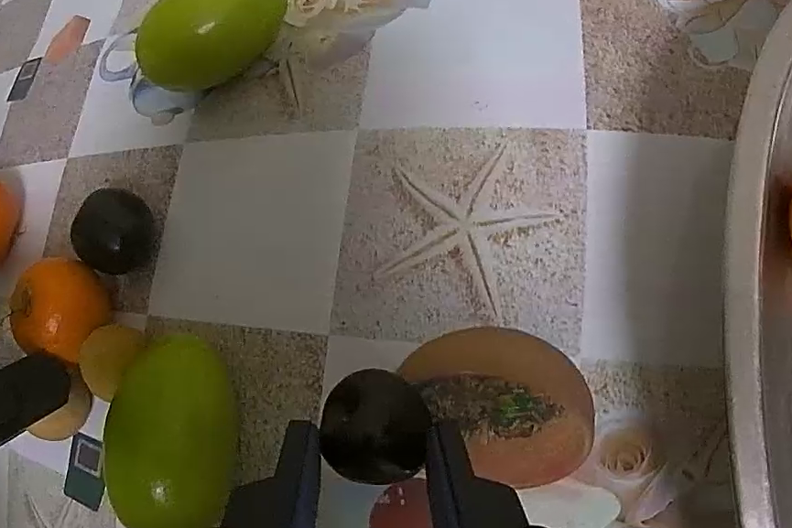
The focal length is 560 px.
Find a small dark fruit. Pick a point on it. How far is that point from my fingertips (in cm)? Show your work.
Where the fingertips would meet: at (371, 449), depth ≈ 12.9 cm
Small dark fruit: at (376, 418), depth ≈ 11.9 cm
Ahead = object depth - fingertip depth = 11.9 - 12.9 = -1.0 cm
Right of the fingertips ≈ 0.1 cm
Down from the fingertips ≈ -1.0 cm
Total distance = sqrt(ahead^2 + right^2 + down^2) = sqrt((-1.0)^2 + 0.1^2 + (-1.0)^2) = 1.4 cm
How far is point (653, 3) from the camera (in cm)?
13.7
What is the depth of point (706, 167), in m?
0.125
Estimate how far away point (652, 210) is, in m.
0.128
